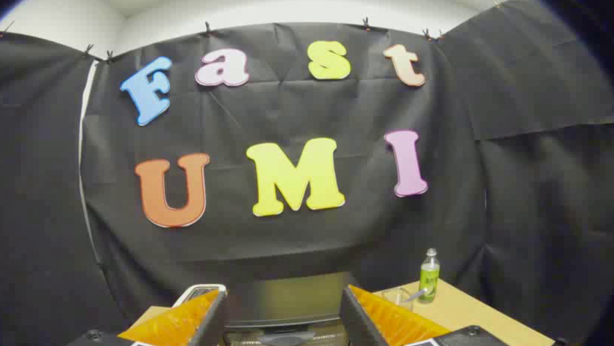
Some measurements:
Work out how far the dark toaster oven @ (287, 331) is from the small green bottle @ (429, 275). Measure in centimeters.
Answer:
Just about 47.3 centimeters.
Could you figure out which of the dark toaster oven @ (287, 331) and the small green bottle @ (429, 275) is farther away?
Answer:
The small green bottle.
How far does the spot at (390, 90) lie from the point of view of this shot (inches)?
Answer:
41.1 inches, roughly.
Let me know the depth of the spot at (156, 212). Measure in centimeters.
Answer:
Roughly 80.8 centimeters from the viewpoint.
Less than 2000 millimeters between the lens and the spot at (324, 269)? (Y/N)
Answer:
Y
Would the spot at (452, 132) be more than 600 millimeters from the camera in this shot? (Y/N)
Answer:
Y
